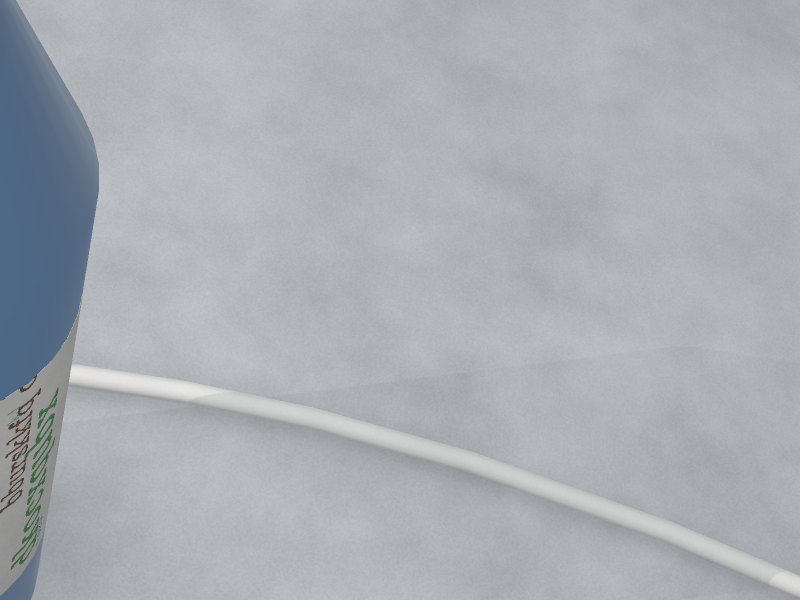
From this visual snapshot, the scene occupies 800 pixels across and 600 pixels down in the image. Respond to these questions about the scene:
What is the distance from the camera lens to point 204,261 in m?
0.533

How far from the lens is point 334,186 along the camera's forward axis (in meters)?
0.565

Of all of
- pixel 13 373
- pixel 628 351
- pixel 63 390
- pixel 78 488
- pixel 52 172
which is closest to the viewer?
pixel 52 172

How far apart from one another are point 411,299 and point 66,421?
0.130 metres

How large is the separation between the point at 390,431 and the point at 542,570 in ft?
0.217

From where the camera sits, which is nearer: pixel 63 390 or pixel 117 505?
pixel 63 390

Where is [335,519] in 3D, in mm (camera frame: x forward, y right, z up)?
(491, -20, -69)

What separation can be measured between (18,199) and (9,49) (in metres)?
0.028

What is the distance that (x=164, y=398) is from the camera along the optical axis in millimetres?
496

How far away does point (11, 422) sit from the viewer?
1.081 ft

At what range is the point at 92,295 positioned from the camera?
514mm

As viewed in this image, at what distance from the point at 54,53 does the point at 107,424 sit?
0.506ft

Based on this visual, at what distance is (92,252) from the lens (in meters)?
0.523

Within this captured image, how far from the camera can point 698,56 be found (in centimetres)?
65.4

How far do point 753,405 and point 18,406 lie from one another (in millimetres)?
312

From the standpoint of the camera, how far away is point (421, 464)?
1.673 ft

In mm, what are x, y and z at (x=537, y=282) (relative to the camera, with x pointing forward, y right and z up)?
(564, 50, 6)

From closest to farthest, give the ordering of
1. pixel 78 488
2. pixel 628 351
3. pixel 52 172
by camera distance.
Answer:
pixel 52 172 < pixel 78 488 < pixel 628 351

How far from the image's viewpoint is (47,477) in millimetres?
383

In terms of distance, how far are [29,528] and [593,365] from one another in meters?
0.229

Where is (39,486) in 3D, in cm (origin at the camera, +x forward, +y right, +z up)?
(37.8, -8.8, -4.5)

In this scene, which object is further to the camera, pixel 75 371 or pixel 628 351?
pixel 628 351
